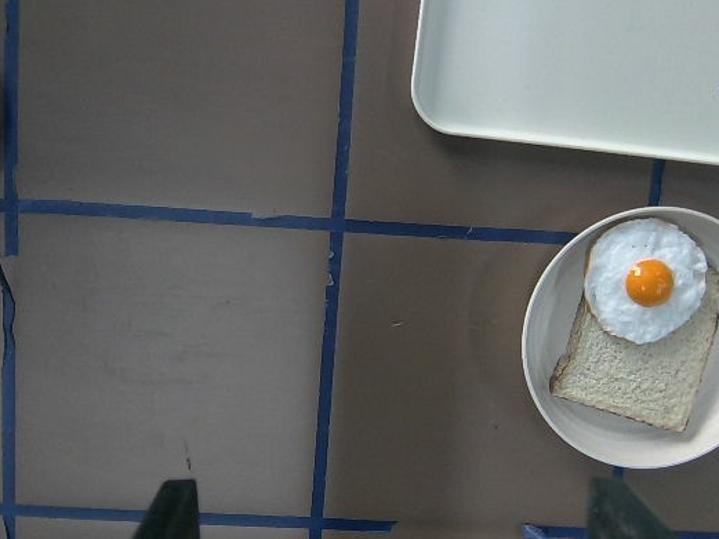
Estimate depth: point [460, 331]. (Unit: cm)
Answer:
Somewhere near 50 cm.
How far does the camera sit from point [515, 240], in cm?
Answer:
Around 49 cm.
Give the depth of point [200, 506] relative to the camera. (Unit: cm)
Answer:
Point [200, 506] sits about 50 cm away.
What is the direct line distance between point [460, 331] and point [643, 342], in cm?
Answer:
About 13 cm apart.
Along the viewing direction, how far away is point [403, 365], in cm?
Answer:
The camera is 50 cm from point [403, 365].
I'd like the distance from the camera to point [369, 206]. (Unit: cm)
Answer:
I'd say 48 cm.
